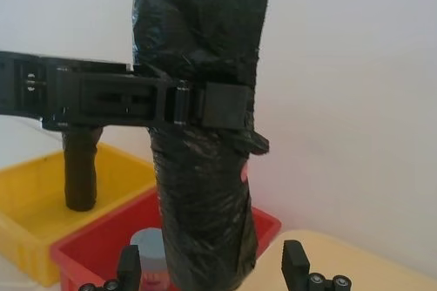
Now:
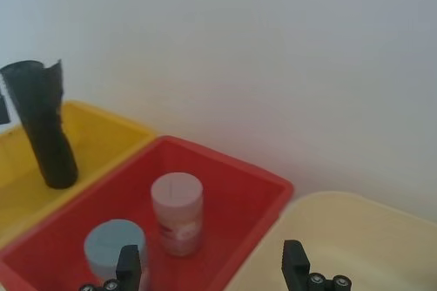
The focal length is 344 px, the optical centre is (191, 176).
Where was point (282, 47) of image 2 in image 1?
[300, 129]
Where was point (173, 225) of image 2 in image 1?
hidden
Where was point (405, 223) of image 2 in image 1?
[383, 260]
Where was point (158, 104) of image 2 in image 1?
hidden
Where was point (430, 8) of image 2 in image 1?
[401, 119]
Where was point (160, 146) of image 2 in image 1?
hidden
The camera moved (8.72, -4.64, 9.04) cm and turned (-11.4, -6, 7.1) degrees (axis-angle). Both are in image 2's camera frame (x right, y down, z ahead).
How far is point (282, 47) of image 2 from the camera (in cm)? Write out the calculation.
Same point in image 1: (300, 129)
Lens distortion: small
Without the rotation = (300, 129) rotated by (11.4, 6, -7.1) degrees = (337, 36)
Parallax in x = 337 - 282 = 55 px
Pixels from centre = 337 - 191 = 146 px
Depth = (focal length * move right - pixels from centre * move ahead) / parallax = (344 * 8.72 - 146 * 9.04) / 55 = (2999.68 - 1319.84) / 55 = 1679.84 / 55 = 30.5 cm
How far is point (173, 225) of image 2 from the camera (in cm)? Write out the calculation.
Same point in image 1: hidden, so can't triangulate
Depth by eye: about 32.3 cm
